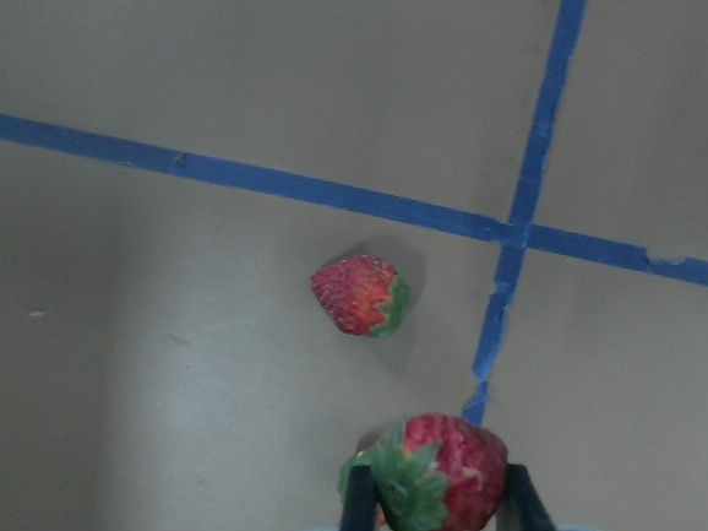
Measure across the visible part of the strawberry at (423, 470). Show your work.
Physical span: about 3.4 cm
Opposite edges: (379, 436), (489, 520)
Apparent span = sqrt((489 - 379)^2 + (520 - 436)^2) = 138 px
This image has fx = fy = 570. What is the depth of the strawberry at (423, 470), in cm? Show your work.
Depth = focal length * physical span / apparent span = 570 * 3.4 / 138 = 14.0 cm
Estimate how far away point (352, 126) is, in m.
0.224
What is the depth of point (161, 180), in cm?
22.7
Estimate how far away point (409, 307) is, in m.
0.237
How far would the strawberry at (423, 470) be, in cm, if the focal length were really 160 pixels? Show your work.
Depth = focal length * physical span / apparent span = 160 * 3.4 / 138 = 3.9 cm
